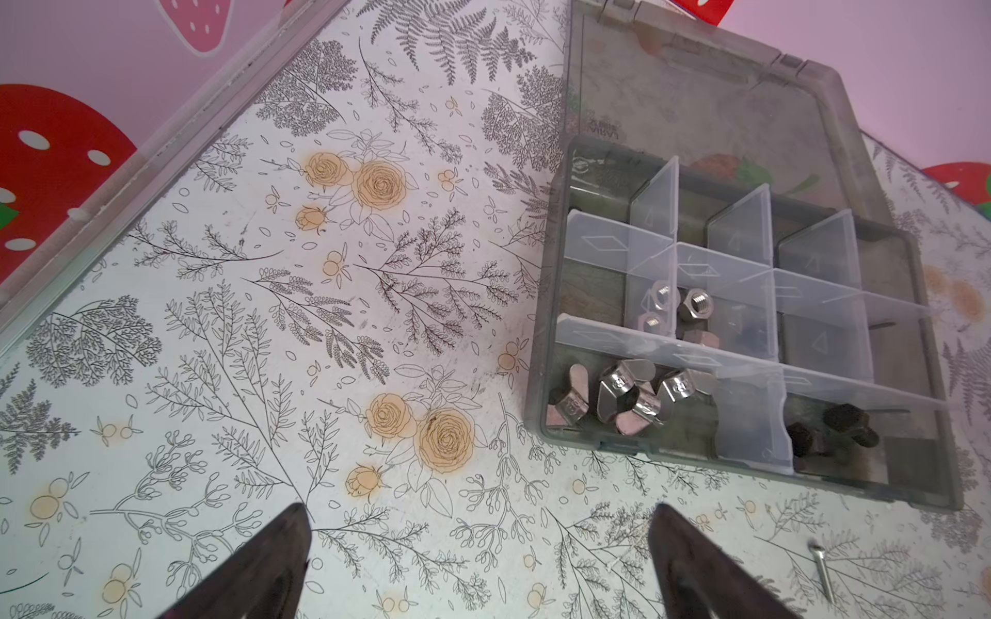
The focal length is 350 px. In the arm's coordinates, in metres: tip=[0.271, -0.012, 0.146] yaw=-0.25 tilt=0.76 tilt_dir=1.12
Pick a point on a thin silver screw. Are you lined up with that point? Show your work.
Thin silver screw: at (822, 568)
Going straight down, the gripper lands at: (444, 464)
Offset right in the image ≈ 0.275 m
Offset up in the image ≈ -0.069 m
Image right, in the arm's axes = (cos(yaw), sin(yaw)) = (cos(-0.25), sin(-0.25)) = (0.969, -0.247)
Image up, in the arm's axes = (-sin(yaw), cos(yaw)) = (0.247, 0.969)
Move = offset right × image right + offset up × image up = 0.275 × (0.969, -0.247) + (-0.069) × (0.247, 0.969) = (0.249, -0.135) m
New position = tip + move = (0.271, -0.012) + (0.249, -0.135) = (0.520, -0.147) m
Length of the move = √(0.249² + (-0.135)²) = 0.283 m
Lined up (within 0.02 m)? 0.283 ≥ 0.02, so no
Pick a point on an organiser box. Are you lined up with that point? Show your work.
Organiser box: at (591, 284)
Going straight down, the gripper lands at: (444, 464)
Offset right in the image ≈ 0.110 m
Offset up in the image ≈ 0.121 m
Image right, in the arm's axes = (cos(yaw), sin(yaw)) = (cos(-0.25), sin(-0.25)) = (0.969, -0.247)
Image up, in the arm's axes = (-sin(yaw), cos(yaw)) = (0.247, 0.969)
Move = offset right × image right + offset up × image up = 0.110 × (0.969, -0.247) + 0.121 × (0.247, 0.969) = (0.136, 0.090) m
New position = tip + move = (0.271, -0.012) + (0.136, 0.090) = (0.407, 0.078) m
Length of the move = √(0.136² + 0.090²) = 0.163 m
Lined up (within 0.02 m)? 0.163 ≥ 0.02, so no
